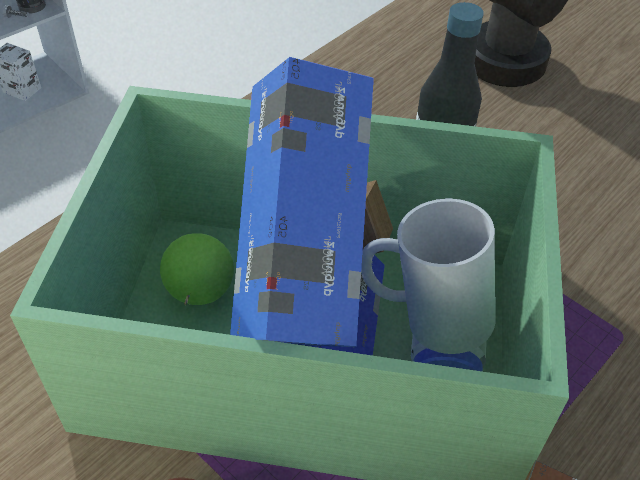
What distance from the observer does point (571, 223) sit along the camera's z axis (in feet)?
2.748

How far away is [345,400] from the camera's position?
547 millimetres

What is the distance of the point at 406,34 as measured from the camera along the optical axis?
41.95 inches

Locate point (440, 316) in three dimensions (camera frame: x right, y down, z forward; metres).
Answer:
(0.094, 0.060, 0.605)

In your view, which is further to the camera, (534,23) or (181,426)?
(534,23)

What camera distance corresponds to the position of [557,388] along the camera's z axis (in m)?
0.504

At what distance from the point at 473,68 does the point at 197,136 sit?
0.266m

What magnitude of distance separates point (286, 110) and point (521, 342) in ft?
0.900

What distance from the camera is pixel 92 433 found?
65.5cm

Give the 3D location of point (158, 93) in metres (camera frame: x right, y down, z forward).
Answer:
(-0.146, -0.132, 0.696)

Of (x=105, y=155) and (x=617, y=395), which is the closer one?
(x=105, y=155)

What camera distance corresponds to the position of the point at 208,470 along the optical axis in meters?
0.643

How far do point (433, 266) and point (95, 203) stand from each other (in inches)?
11.01

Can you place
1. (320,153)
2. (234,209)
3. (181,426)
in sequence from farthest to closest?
(234,209), (181,426), (320,153)

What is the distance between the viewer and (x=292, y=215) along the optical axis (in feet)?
1.719

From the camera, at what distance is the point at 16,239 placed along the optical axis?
1.756m

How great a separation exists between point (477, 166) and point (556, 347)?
0.725 ft

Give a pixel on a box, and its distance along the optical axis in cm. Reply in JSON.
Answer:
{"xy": [303, 206], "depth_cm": 52.8}
